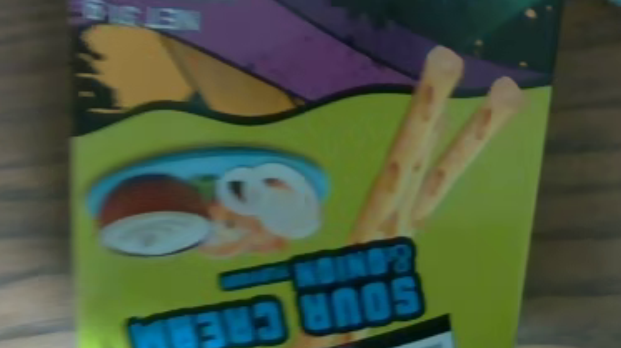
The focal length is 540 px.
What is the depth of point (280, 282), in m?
0.092
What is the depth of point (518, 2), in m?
0.085
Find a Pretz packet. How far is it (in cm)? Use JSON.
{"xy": [313, 75], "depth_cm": 8.6}
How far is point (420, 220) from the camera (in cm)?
9.0
